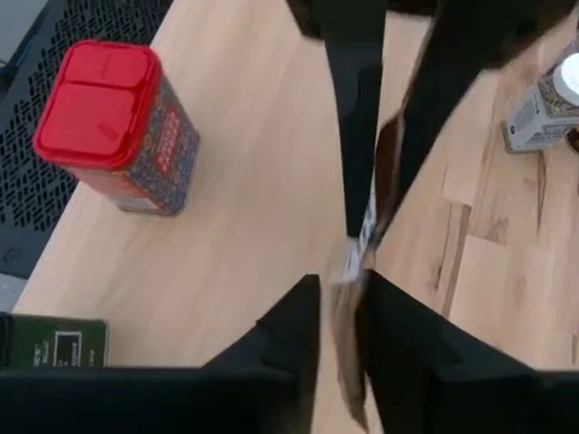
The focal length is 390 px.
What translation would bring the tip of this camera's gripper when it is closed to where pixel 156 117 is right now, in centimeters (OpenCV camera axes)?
(-8.2, -7.0, 9.1)

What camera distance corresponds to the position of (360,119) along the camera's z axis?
10.9 cm

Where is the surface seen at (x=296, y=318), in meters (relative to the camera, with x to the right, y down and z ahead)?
(0.001, 0.019, 0.074)

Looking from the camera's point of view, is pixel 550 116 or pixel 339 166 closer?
pixel 339 166

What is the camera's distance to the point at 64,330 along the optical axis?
19.4cm

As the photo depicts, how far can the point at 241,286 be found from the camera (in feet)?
0.780

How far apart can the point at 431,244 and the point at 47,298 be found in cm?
32.3

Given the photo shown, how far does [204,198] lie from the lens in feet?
0.837

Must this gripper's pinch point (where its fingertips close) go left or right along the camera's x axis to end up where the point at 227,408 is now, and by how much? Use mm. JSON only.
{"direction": "left", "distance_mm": 21}

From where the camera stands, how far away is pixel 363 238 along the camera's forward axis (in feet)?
0.369

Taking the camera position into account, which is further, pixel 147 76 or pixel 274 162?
pixel 274 162

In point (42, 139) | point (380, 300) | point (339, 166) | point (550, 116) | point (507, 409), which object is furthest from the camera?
point (550, 116)

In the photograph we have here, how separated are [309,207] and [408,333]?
184 millimetres

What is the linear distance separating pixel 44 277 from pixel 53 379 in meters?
0.247

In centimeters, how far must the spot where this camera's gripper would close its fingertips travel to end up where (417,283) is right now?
29.1

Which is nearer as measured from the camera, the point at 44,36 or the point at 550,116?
the point at 550,116

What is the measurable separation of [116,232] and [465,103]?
38.0 cm

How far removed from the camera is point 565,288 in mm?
366

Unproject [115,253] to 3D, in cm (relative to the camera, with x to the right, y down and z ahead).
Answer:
(-10.8, 2.3, 24.8)

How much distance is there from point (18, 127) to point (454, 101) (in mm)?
692

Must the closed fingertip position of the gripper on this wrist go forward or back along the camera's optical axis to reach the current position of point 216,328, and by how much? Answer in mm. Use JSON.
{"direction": "forward", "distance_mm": 122}

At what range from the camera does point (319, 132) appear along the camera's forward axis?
0.265m

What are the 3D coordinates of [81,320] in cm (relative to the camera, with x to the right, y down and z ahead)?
(-11.2, 5.5, 21.4)

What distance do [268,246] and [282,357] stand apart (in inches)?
7.24

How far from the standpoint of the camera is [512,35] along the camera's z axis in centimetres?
10.0

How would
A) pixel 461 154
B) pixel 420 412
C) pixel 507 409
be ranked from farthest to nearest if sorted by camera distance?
pixel 461 154, pixel 420 412, pixel 507 409

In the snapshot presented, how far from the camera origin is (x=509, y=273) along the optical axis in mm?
373
